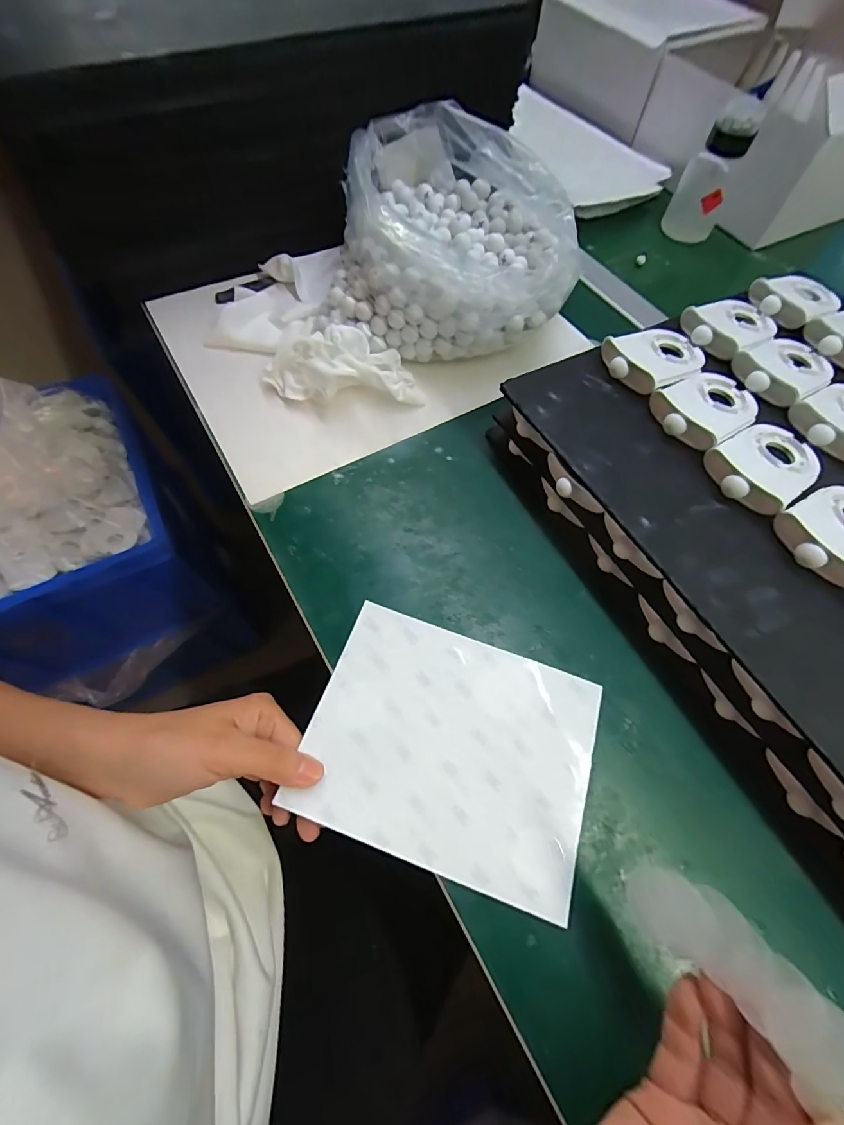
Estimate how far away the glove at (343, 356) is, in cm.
39.5
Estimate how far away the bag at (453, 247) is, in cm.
42.5
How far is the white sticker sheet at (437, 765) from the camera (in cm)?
27.6
